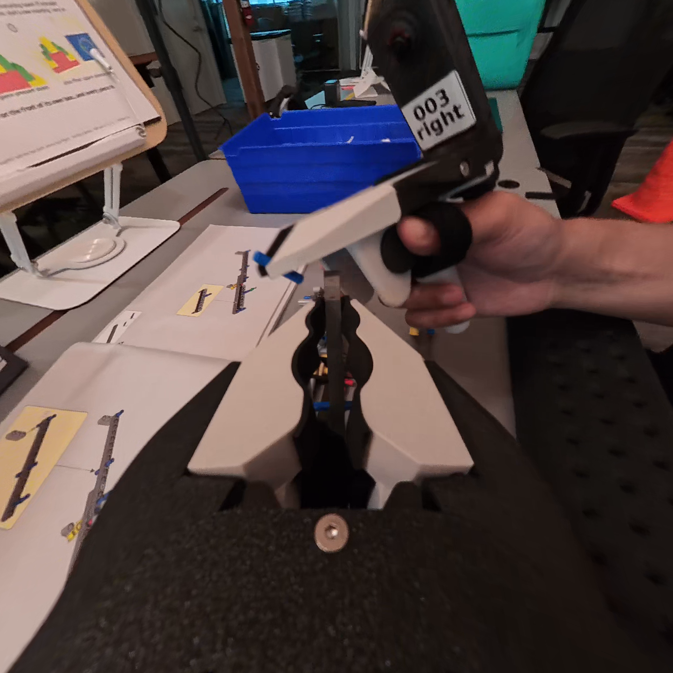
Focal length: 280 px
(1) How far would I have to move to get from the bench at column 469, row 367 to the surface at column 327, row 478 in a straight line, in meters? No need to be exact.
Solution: 0.16
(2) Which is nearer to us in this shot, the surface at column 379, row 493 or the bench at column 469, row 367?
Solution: surface at column 379, row 493
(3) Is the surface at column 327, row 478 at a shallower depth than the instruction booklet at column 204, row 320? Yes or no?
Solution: yes
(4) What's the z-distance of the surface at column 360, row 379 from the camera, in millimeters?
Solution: 113
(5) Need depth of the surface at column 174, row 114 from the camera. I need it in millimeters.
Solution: 4043
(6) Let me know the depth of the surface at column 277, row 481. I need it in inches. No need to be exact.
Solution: 3
